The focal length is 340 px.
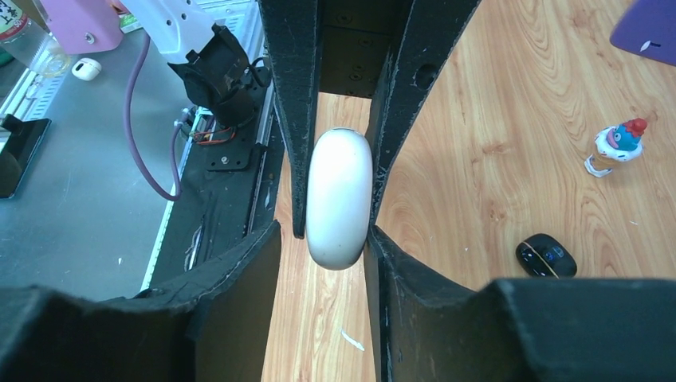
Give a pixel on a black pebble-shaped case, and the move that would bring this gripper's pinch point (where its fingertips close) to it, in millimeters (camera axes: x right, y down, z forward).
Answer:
(546,255), offset (220, 49, 194)

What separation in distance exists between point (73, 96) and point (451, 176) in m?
0.715

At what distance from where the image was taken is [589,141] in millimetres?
412

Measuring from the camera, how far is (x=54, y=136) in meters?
0.618

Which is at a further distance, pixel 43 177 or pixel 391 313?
pixel 43 177

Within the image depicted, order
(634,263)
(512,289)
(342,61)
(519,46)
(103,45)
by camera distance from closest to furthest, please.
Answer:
(512,289) < (342,61) < (634,263) < (519,46) < (103,45)

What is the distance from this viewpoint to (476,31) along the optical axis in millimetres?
530

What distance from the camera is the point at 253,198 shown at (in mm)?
476

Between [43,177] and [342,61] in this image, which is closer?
[342,61]

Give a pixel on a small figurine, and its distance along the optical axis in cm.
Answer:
(618, 147), 34.6 cm

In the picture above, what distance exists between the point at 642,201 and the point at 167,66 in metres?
0.747

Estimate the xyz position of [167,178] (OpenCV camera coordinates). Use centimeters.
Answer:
(-25.4, -1.6, 51.6)

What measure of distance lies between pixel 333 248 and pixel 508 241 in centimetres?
32.6

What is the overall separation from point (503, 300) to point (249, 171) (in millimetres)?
478

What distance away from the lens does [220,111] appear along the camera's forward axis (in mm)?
481

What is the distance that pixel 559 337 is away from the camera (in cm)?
3.1

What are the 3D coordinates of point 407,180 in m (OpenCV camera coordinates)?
(0.094, -0.011, 0.438)

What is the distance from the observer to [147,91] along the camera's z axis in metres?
0.619

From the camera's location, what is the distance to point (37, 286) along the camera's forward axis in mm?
475
